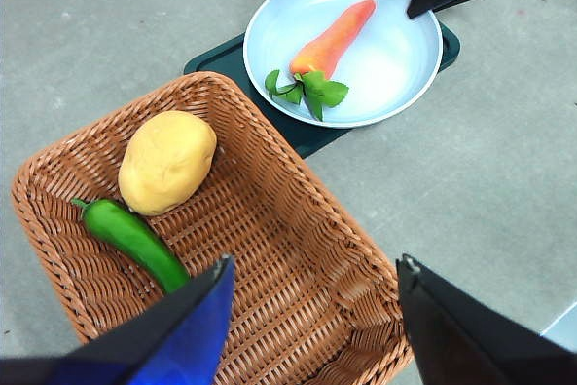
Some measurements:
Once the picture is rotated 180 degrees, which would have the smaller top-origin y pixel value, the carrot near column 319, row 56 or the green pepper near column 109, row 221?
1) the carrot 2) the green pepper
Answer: 2)
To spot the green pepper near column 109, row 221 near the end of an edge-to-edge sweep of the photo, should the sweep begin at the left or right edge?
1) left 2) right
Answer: 2)
